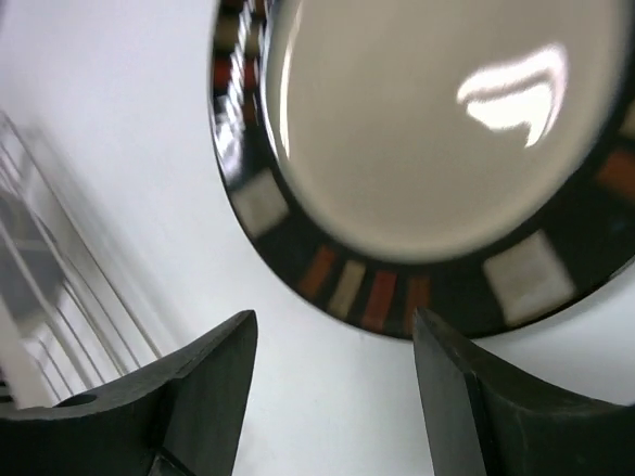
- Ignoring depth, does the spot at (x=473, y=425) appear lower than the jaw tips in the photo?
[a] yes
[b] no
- a
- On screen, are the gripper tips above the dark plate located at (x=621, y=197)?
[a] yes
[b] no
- b
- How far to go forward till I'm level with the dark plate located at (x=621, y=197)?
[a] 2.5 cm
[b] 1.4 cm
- a
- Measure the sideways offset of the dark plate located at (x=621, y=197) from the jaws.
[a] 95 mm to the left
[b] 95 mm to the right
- b
